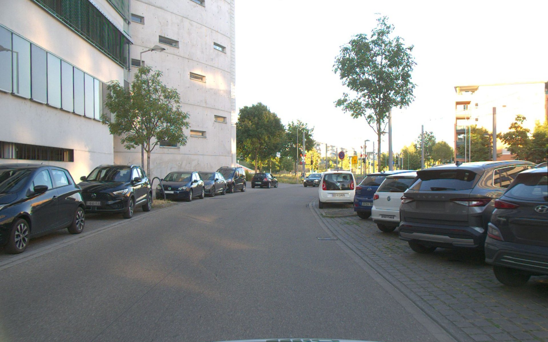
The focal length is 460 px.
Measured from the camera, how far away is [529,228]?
17.4 ft

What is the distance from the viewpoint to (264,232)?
12139 millimetres

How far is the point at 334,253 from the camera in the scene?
29.8ft

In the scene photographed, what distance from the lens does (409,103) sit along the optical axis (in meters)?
17.5

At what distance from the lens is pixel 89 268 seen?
740 centimetres

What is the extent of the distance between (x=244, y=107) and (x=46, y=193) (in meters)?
59.5

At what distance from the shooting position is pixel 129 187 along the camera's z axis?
14479mm

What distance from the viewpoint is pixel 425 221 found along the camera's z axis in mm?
7796

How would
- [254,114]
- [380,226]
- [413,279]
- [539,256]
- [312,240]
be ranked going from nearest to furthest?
[539,256] < [413,279] < [312,240] < [380,226] < [254,114]

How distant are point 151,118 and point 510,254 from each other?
15.7m

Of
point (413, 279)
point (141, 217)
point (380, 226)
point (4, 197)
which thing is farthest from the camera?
point (141, 217)

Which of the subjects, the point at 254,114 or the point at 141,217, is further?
the point at 254,114

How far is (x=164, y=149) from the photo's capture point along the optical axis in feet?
118

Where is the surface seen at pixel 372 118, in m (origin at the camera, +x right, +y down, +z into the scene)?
(3.64, -1.85, 17.81)

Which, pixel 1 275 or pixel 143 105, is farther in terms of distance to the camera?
pixel 143 105

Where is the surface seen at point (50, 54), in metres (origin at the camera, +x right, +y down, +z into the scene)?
(-9.87, -4.71, 19.92)

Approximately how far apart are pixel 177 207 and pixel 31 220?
1135 centimetres

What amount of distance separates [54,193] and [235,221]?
576cm

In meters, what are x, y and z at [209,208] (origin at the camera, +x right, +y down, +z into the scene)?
(-2.88, 1.59, 19.11)

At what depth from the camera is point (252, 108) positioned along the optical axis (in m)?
68.4

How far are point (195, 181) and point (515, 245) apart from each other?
19.8 m

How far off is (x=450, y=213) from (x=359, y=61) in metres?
10.3

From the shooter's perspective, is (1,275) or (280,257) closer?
(1,275)
